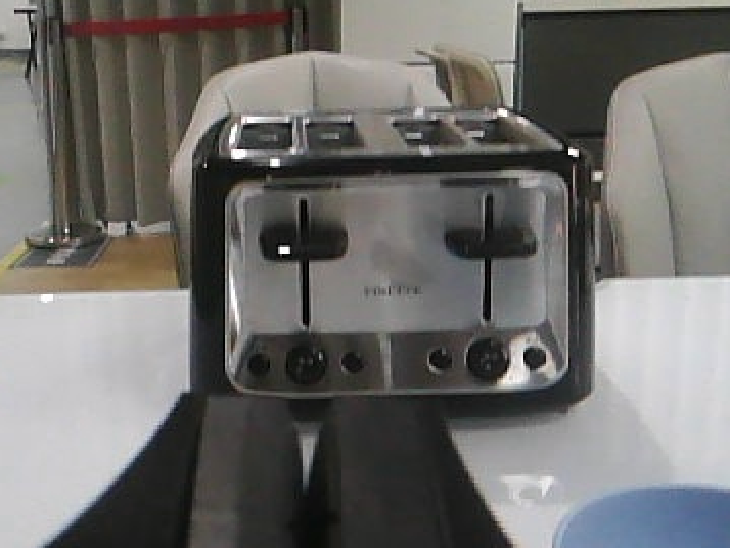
Query: distance camera the spot at <663, 213>
Measure in cm. Digits only.
Result: 136.6
Query: Work out which of the spot at <352, 544> and the spot at <502, 174> is closer to the camera.
Result: spot at <352, 544>
Query: What's the distance from my viewpoint to the spot at <573, 538>? Measure in cm. Digits only.
Result: 44.1
Query: Say the depth of the spot at <681, 105>. Measure in cm. Digits only.
Result: 140.4
Query: Can you tell if the spot at <614, 191> is more than 70 centimeters away from the camera? Yes or no?
Result: Yes.
Query: Work out how far the spot at <669, 434> is from the camera's viewpoint. Measure in cm. Digits only.
Result: 64.7
